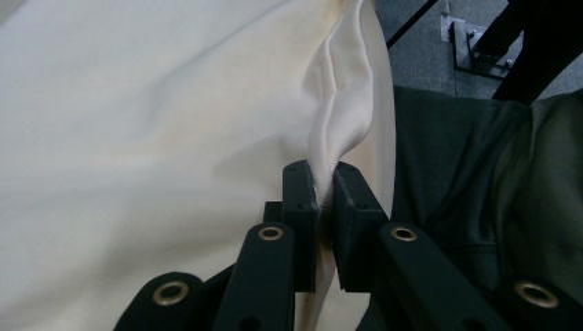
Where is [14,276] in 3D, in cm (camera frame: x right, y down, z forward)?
(-9.9, 4.0, 10.7)

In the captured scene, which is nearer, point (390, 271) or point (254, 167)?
point (390, 271)

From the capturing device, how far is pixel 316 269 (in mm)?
89

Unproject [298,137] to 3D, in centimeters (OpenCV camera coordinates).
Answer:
(0.3, -1.4, 14.4)

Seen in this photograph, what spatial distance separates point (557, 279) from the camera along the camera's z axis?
0.760 feet

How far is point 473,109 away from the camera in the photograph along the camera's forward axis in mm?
347

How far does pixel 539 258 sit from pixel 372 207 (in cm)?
26.0

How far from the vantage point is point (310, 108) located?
0.502 feet

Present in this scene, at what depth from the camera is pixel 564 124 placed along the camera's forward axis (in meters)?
0.279

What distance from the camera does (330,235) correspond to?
9.6 centimetres

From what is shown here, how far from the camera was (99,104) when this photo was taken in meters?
0.168

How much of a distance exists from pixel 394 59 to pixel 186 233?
1188 millimetres

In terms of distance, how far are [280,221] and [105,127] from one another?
0.127m

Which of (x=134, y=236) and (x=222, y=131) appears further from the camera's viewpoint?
(x=222, y=131)

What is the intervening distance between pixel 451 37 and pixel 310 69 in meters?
1.320

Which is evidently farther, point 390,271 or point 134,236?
point 134,236

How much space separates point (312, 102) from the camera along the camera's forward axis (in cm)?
15.5

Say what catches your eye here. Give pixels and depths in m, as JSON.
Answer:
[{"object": "cloth", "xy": [171, 124], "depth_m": 0.160}]
